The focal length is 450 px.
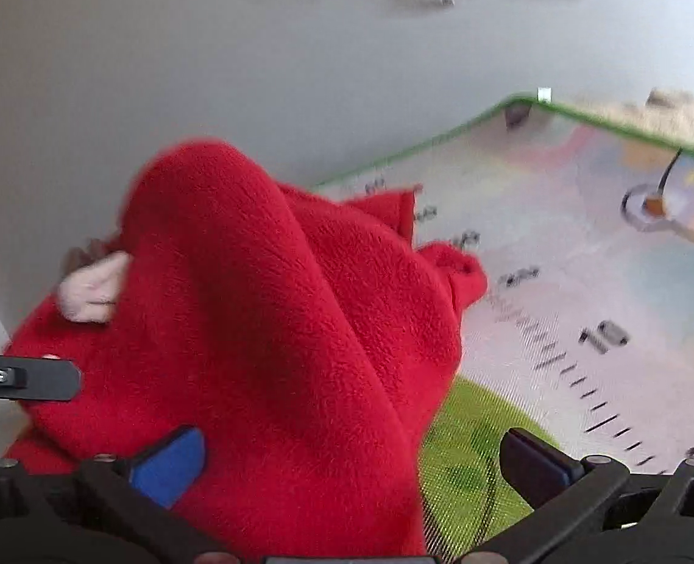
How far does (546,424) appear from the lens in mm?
210

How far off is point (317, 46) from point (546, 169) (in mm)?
574

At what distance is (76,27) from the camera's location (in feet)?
2.835

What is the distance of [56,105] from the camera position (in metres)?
0.962

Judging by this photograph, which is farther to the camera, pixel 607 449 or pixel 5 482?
pixel 607 449

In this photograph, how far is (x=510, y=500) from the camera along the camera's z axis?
0.569 ft

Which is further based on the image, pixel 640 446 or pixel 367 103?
pixel 367 103

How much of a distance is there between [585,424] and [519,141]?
0.492 m

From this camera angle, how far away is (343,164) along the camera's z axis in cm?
97.2

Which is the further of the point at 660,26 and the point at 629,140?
the point at 660,26

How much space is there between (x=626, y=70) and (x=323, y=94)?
0.646 m

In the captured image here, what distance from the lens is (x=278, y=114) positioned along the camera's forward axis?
94.0 cm

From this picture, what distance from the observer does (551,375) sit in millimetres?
239

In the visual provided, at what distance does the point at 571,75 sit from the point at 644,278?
0.695 meters

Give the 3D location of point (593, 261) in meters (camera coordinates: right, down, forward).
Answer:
(0.198, -0.020, 0.332)

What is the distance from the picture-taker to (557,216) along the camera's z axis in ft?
1.361

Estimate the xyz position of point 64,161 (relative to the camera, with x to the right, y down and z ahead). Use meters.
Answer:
(-0.754, -0.343, 1.036)
